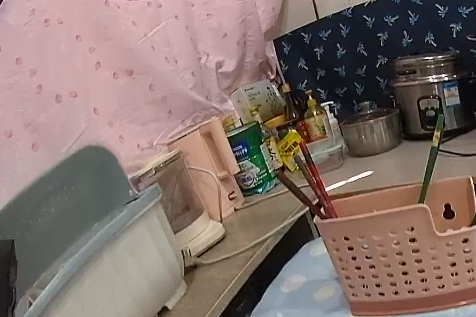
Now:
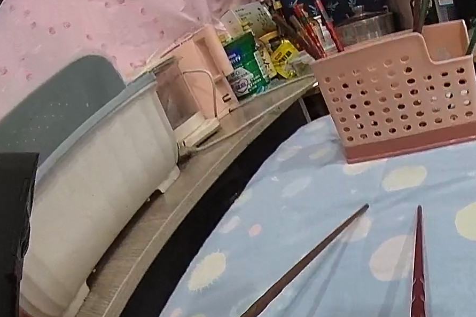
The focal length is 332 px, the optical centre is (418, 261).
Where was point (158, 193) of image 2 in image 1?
[165, 310]
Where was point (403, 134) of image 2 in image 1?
[406, 297]
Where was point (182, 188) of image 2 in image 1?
[191, 313]
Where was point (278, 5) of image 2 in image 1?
[287, 88]
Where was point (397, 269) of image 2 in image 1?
out of view
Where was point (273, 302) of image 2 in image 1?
out of view
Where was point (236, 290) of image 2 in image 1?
out of view
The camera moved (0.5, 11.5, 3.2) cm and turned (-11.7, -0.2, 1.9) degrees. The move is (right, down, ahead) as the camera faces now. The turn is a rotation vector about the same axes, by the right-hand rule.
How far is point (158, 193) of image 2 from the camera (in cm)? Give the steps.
Match in image 1: (165, 310)
Lens distortion: too large to triangulate
Depth by eye ≈ 41.5 cm
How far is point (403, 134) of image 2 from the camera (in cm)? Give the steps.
Match in image 1: (406, 297)
Lens distortion: too large to triangulate
Depth by eye ≈ 38.0 cm
